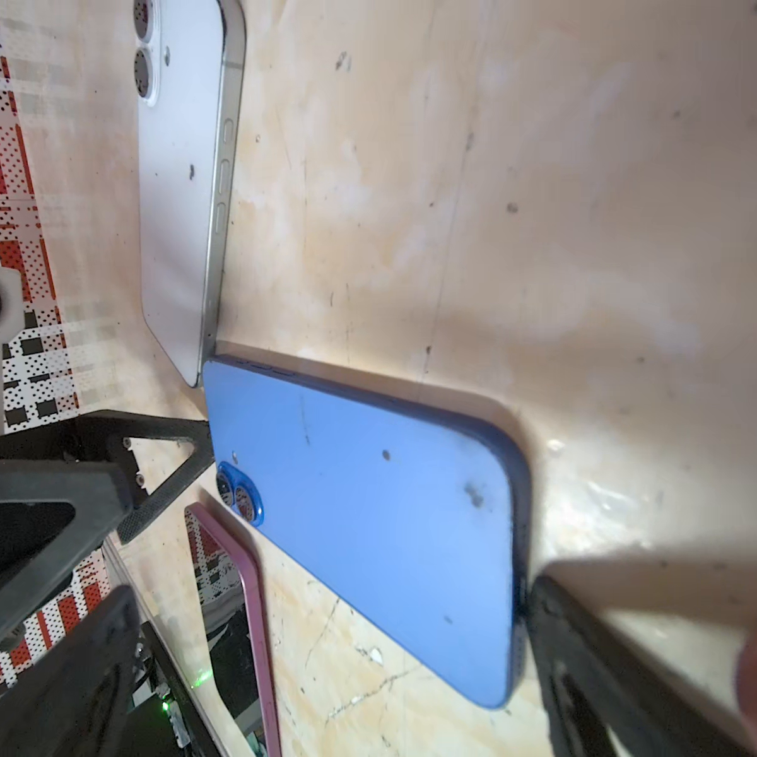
Q: What advance is still needed to bring the fingertips level with the white phone at column 188, row 61? I need it in cm. Use a full sentence.
A: Projected onto the approach axis, the distance from the fingertips to the white phone at column 188, row 61 comes to 11.3 centimeters.
Q: Which way is the white phone at column 188, row 61 from the fingertips, left or right, and how far? I need it in cm. Use a full sentence.
A: Lining my fingers up with the white phone at column 188, row 61 takes a sideways move of 4.4 centimeters to the left.
Q: what's the side-to-side gap from the fingers to the blue phone at column 387, row 487
I need it in cm. Use a full sentence.
A: To line the gripper up with the blue phone at column 387, row 487, it needs to move 1.8 centimeters to the right.
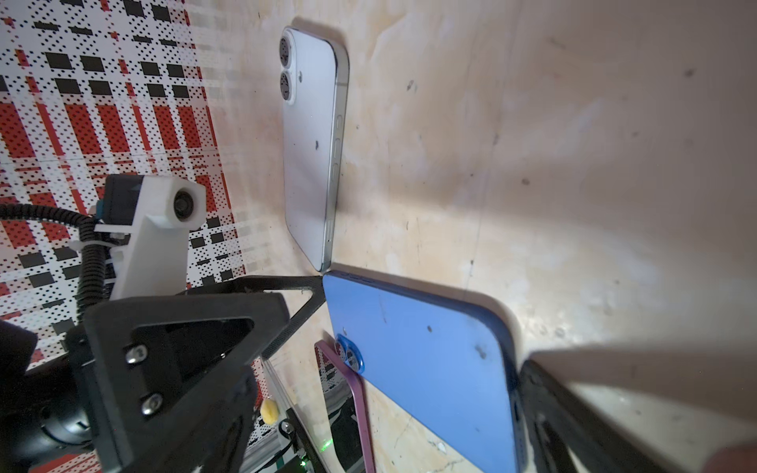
Q: What advance is still needed to bring the fingertips level with the pink-edged phone at column 340, row 381? I need it in cm. Use a full sentence.
A: Projected onto the approach axis, the distance from the fingertips to the pink-edged phone at column 340, row 381 comes to 8.2 centimeters.
Q: Which way is the pink-edged phone at column 340, row 381 from the fingertips, left or right, and how far? I need it in cm. Use a full sentence.
A: Lining my fingers up with the pink-edged phone at column 340, row 381 takes a sideways move of 3.3 centimeters to the left.
Q: what's the side-to-side gap from the fingers to the white phone at column 314, row 58
I need it in cm. Use a full sentence.
A: To line the gripper up with the white phone at column 314, row 58, it needs to move 3.6 centimeters to the left.
